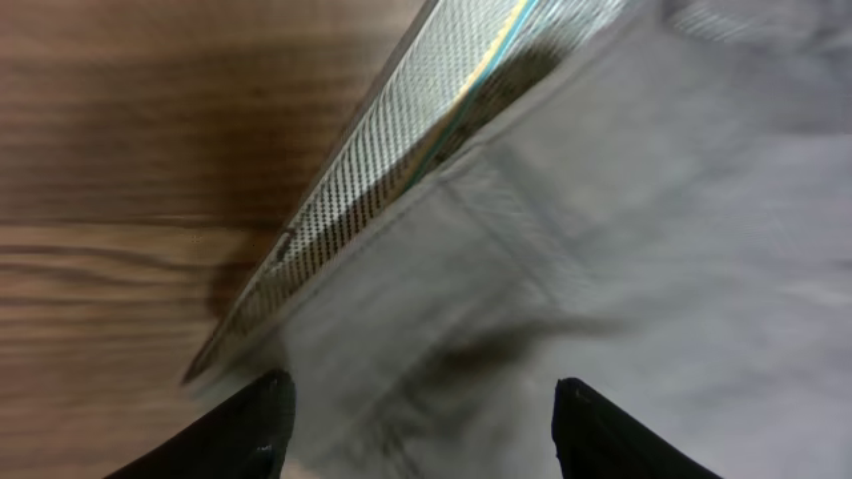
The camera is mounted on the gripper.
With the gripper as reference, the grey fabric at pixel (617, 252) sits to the right.
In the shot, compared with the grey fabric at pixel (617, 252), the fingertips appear lower.
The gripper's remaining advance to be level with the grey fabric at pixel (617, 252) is 55 mm.
